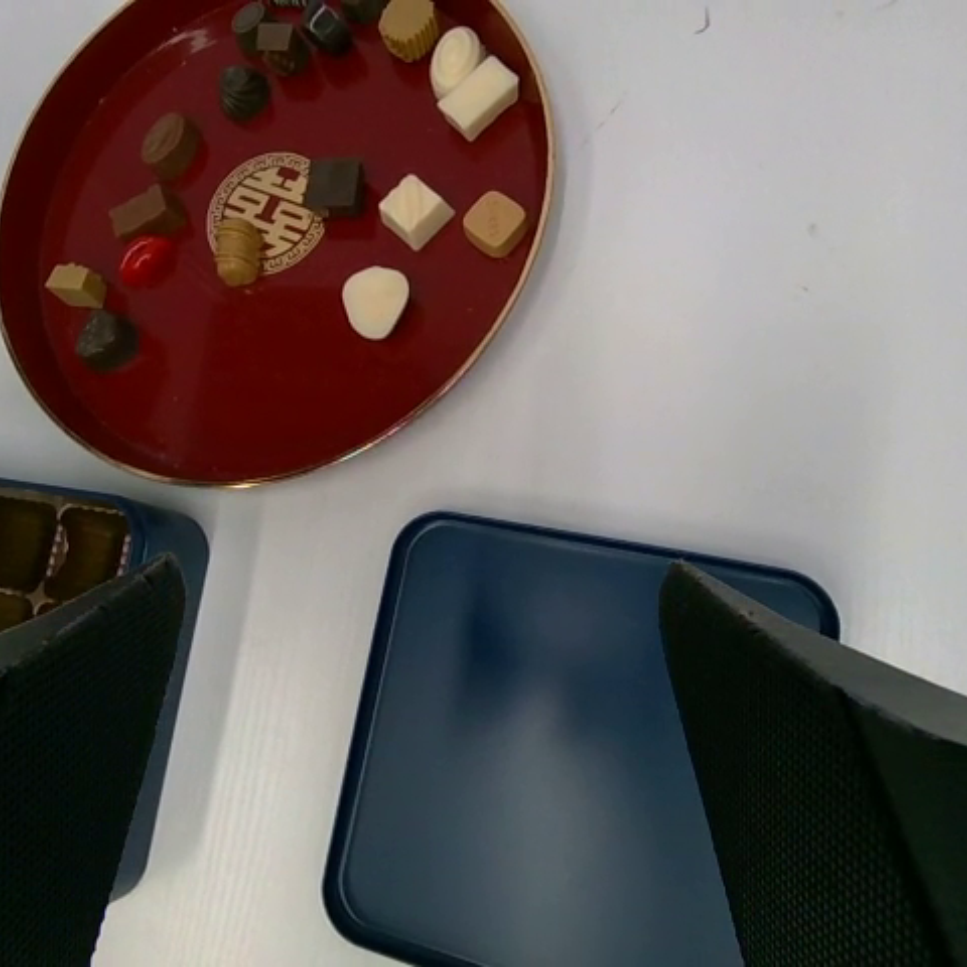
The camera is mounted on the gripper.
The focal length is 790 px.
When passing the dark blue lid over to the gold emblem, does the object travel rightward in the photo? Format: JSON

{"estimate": "no"}

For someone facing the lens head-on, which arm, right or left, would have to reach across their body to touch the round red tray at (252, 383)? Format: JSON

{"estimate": "left"}

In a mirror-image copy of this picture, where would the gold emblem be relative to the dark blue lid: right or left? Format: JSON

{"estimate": "right"}

